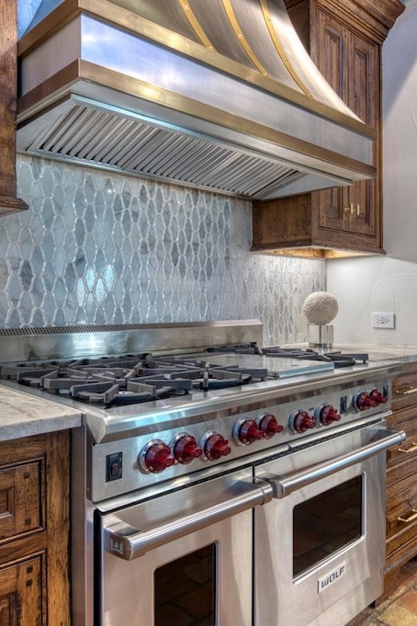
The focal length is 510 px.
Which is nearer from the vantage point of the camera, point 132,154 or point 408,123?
point 132,154

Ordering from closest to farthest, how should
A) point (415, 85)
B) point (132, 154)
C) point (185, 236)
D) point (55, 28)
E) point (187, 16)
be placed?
point (55, 28) < point (187, 16) < point (132, 154) < point (185, 236) < point (415, 85)

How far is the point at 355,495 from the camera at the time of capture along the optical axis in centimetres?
184

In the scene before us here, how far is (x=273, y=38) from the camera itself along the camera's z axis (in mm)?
1822

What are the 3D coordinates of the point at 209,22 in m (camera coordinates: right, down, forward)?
(0.00, -0.90, 1.56)

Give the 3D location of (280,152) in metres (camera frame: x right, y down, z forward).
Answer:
(0.24, -0.54, 1.71)

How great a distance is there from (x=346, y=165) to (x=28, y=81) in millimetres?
1147

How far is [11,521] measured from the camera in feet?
3.36

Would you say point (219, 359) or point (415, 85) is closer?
point (219, 359)

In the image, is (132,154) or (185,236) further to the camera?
(185,236)

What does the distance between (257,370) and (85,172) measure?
3.09 feet

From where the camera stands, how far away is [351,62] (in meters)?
2.44

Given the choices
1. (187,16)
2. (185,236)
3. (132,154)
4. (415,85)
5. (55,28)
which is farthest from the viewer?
(415,85)

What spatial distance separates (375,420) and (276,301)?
86cm

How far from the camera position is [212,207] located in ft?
7.41

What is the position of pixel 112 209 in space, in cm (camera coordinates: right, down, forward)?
(-36, -39, 189)

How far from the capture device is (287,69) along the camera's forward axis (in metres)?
1.76

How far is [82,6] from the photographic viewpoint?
3.74 ft

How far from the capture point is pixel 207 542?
4.24 feet

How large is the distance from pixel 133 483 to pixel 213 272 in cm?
128

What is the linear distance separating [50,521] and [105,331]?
2.71 feet

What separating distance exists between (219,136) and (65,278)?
0.71m

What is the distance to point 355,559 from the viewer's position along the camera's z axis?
183cm
